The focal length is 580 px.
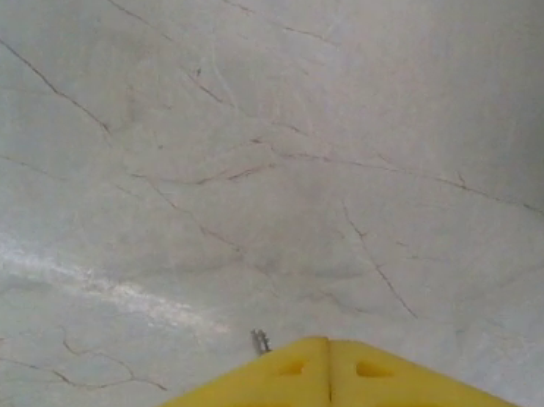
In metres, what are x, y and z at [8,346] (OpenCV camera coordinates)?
(-0.068, 0.037, 0.160)

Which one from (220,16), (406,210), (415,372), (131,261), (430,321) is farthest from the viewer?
(430,321)

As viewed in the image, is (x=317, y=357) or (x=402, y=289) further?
(x=402, y=289)

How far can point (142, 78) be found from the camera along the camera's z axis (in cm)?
14.1

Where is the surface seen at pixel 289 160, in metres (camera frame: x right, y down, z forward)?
(0.005, -0.012, 0.164)

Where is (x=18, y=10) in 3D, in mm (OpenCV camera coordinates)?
(-55, -42, 127)

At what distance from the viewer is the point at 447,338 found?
217mm

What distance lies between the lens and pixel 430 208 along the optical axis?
0.188 meters

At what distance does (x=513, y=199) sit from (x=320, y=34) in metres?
0.099

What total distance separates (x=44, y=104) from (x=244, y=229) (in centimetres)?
6.2

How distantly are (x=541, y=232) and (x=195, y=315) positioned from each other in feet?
0.430

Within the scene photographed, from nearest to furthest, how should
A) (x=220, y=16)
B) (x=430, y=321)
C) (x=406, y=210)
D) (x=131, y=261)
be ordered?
1. (x=220, y=16)
2. (x=131, y=261)
3. (x=406, y=210)
4. (x=430, y=321)

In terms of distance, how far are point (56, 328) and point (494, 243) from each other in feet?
0.478

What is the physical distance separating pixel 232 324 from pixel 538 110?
0.123 metres

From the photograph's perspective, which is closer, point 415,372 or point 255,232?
point 415,372

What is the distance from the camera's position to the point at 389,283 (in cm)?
19.5

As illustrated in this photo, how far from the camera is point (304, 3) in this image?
0.146 metres

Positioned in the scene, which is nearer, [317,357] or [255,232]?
[317,357]

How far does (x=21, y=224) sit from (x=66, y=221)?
1.0cm

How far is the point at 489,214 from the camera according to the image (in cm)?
19.8

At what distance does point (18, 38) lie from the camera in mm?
130

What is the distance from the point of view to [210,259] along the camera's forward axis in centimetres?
16.9

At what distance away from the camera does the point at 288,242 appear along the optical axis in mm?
175
